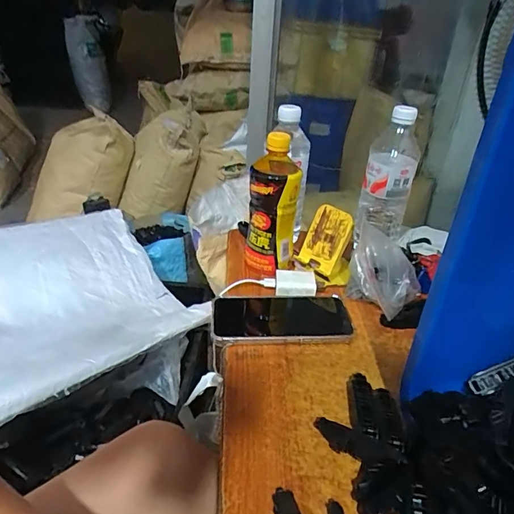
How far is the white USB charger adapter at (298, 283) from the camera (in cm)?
57.3
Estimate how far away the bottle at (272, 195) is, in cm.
59.1
